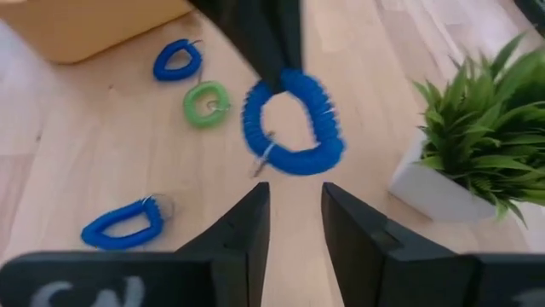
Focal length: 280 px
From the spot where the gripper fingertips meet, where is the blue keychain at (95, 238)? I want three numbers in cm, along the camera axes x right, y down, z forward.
(-13.9, 4.3, 9.2)
